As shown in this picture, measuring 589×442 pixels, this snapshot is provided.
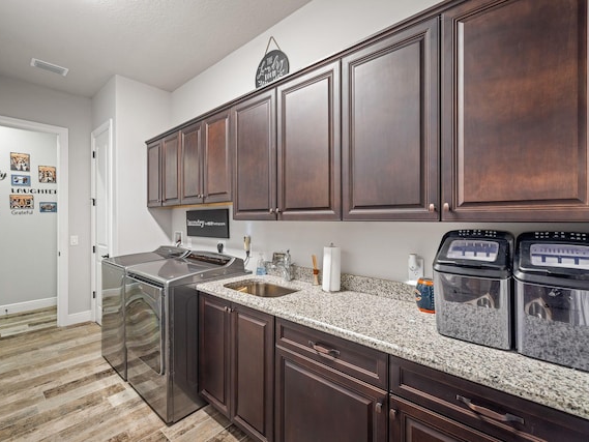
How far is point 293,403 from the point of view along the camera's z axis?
1487mm

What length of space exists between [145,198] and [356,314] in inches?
117

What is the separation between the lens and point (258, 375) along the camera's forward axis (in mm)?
1658

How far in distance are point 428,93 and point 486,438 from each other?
1286 millimetres

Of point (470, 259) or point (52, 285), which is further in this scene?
point (52, 285)

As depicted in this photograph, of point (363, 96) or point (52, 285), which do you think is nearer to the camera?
point (363, 96)

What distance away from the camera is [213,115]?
2.46 metres

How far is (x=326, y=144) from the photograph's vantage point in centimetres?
168

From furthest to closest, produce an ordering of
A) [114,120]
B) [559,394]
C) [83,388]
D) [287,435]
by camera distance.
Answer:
[114,120]
[83,388]
[287,435]
[559,394]

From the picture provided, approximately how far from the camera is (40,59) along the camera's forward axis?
285 cm

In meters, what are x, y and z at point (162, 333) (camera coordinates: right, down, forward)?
(-0.90, 0.77, 1.97)

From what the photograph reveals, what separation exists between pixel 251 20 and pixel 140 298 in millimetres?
2384

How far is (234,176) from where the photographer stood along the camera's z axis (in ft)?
7.39

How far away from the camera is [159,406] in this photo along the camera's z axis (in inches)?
79.3

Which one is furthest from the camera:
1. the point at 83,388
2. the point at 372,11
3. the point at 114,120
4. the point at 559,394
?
the point at 114,120

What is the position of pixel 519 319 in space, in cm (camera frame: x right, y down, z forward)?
(77, 34, 105)

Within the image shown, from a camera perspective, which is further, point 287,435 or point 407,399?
point 287,435

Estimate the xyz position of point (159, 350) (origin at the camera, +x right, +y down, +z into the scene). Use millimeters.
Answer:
(-928, 889, 1994)

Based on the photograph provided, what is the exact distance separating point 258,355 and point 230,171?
1.35m

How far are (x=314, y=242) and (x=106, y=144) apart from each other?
293cm

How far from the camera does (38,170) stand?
4192mm

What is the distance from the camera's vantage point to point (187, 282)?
206 centimetres

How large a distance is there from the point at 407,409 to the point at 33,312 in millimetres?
5182
